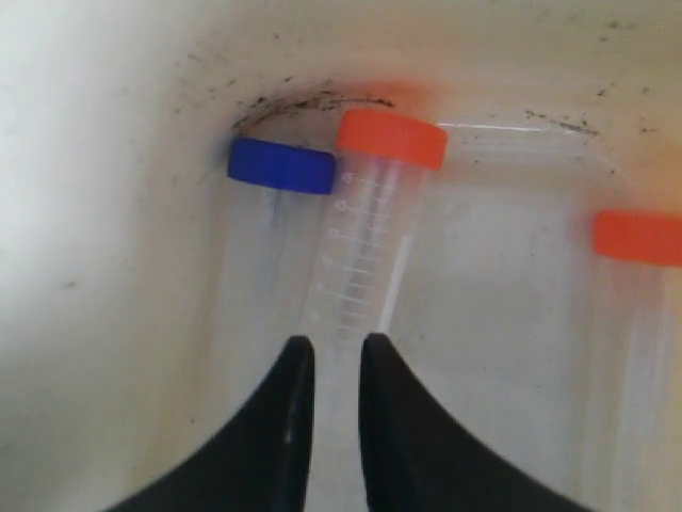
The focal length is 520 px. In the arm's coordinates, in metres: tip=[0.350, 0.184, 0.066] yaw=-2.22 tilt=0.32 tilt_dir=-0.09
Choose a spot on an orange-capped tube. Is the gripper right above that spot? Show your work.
Orange-capped tube: pixel (368, 234)
Spot straight below the gripper: (365, 309)
Error right in the image ≈ 0.001 m
Error up in the image ≈ 0.026 m
Image right, in the arm's axes = (cos(yaw), sin(yaw)) = (cos(-2.22), sin(-2.22)) = (-0.605, -0.797)
Image up, in the arm's axes = (-sin(yaw), cos(yaw)) = (0.797, -0.605)
Move = error right · image right + error up · image up = 0.001 · (-0.605, -0.797) + 0.026 · (0.797, -0.605) = (0.020, -0.017) m
Goal = tip + move = (0.350, 0.184) + (0.020, -0.017) = (0.370, 0.167) m
Distance to move = √(0.020² + (-0.017)²) = 0.026 m
Lined up (within 0.02 m)? 0.026 ≥ 0.02, so no
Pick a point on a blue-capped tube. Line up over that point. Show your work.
Blue-capped tube: pixel (278, 164)
Spot straight below the gripper: (365, 309)
Error right in the image ≈ -0.027 m
Error up in the image ≈ 0.049 m
Image right, in the arm's axes = (cos(yaw), sin(yaw)) = (cos(-2.22), sin(-2.22)) = (-0.605, -0.797)
Image up, in the arm's axes = (-sin(yaw), cos(yaw)) = (0.797, -0.605)
Move = error right · image right + error up · image up = -0.027 · (-0.605, -0.797) + 0.049 · (0.797, -0.605) = (0.055, -0.008) m
Goal = tip + move = (0.350, 0.184) + (0.055, -0.008) = (0.405, 0.176) m
Distance to move = √(0.055² + (-0.008)²) = 0.056 m
Lined up before moving (within 0.02 m)? 0.056 ≥ 0.02, so no
